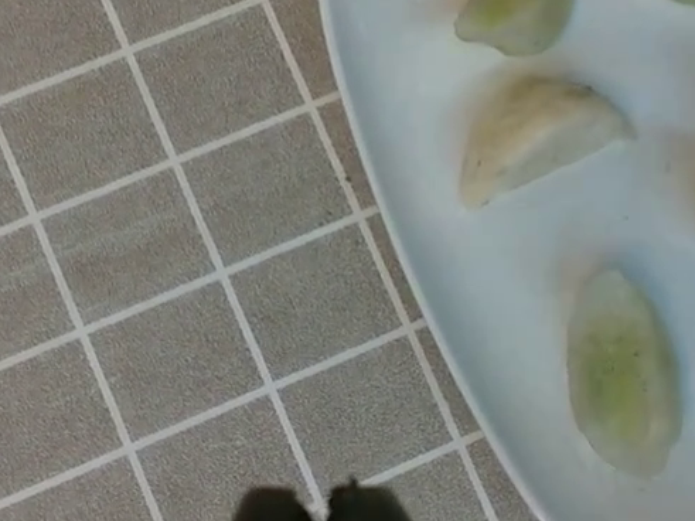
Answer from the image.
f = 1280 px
(1) What's the depth to the spot at (x=660, y=115) in inches?
Solution: 16.2
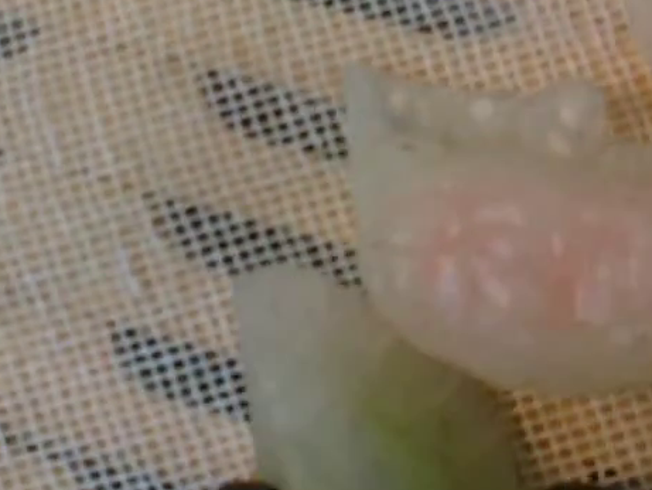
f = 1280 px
(2) What's the depth to the spot at (x=71, y=295) in inches?
Solution: 5.0
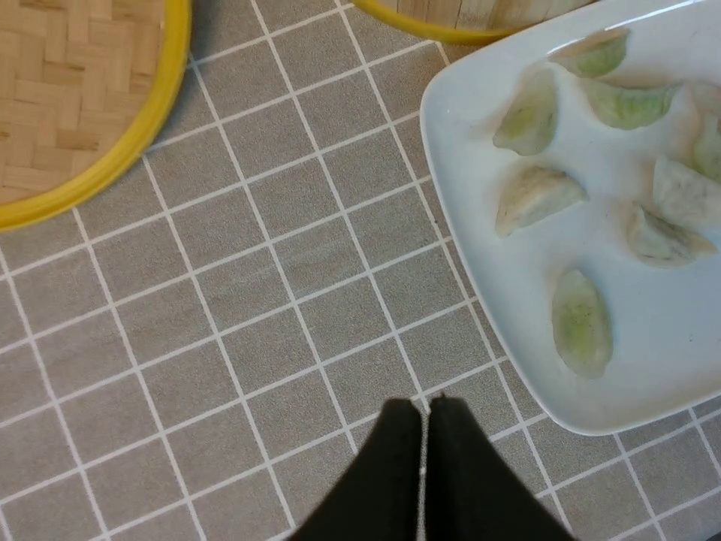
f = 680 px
(3) What's the depth to the spot at (x=92, y=194) in inches?
Solution: 15.6
